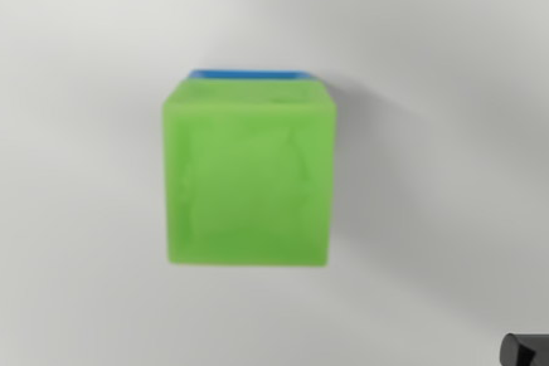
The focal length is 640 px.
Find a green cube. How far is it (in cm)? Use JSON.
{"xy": [247, 133], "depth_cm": 19.8}
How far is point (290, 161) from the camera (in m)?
0.201
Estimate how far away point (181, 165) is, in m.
0.200
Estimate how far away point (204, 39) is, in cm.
29.1
